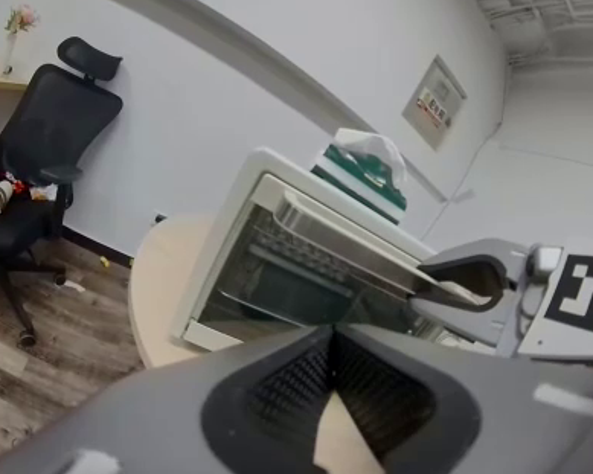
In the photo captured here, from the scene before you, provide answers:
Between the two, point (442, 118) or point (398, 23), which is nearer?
point (398, 23)

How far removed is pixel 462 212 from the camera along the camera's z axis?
1.48m

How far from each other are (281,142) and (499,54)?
7.030 feet

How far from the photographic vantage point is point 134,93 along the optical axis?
903mm

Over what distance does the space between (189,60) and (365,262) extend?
1291mm

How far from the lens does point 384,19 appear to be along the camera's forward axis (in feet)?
3.00

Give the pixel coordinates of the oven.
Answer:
(290, 262)

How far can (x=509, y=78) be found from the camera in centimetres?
131.6

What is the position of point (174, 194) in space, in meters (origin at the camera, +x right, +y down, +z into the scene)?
(-0.665, -0.221, 1.175)

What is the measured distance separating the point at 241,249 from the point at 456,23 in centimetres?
208.1

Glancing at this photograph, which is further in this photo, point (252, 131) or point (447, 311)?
point (252, 131)

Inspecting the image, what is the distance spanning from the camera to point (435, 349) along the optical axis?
2.74 inches

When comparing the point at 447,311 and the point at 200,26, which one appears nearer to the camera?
the point at 447,311

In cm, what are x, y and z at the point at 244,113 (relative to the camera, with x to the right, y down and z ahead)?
(-28.5, -64.2, 110.1)

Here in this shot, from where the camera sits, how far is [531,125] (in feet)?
3.77

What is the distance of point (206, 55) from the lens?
92.3 centimetres

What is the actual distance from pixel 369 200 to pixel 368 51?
1.21m

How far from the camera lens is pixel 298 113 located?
1173 mm
